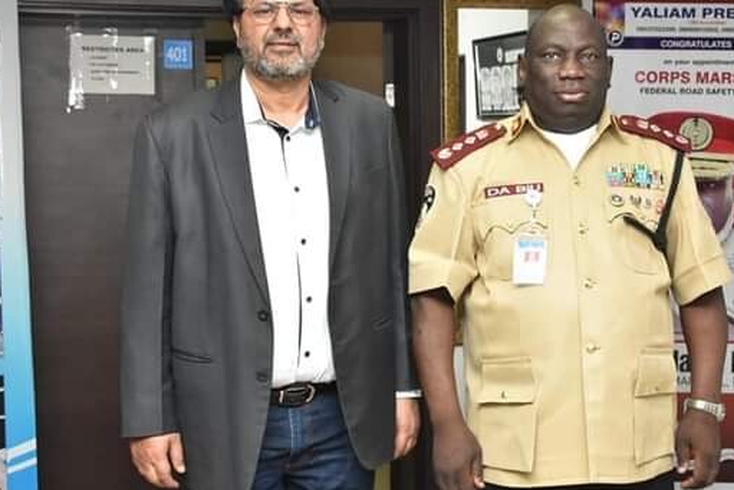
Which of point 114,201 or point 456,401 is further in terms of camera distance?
point 114,201

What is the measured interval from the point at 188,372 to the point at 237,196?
32 cm

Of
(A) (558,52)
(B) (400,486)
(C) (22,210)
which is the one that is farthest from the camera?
(B) (400,486)

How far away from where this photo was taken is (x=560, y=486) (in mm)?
1666

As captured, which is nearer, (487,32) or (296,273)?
(296,273)

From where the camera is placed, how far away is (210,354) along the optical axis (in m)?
1.71

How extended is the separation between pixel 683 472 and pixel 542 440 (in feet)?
0.90

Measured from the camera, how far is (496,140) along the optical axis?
1.74m

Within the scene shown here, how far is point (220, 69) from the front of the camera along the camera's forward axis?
176 inches

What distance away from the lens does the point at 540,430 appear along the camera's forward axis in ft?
5.37

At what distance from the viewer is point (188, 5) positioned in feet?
10.7

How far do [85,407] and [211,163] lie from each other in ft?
6.72

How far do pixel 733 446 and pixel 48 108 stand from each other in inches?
104

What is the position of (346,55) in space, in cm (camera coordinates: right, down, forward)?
(-8, -80, 405)

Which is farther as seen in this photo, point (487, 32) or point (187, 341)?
point (487, 32)

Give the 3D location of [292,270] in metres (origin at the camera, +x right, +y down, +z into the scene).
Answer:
(-0.13, 0.05, 1.73)

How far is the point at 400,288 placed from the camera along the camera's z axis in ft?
6.06

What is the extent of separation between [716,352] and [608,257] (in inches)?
11.4

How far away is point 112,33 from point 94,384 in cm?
123

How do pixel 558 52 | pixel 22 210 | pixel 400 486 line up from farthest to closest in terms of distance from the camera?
pixel 400 486 > pixel 22 210 > pixel 558 52

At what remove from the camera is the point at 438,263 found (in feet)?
5.52

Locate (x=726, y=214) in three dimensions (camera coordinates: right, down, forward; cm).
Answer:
(120, -10, 317)

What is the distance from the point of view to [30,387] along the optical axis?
3.09m
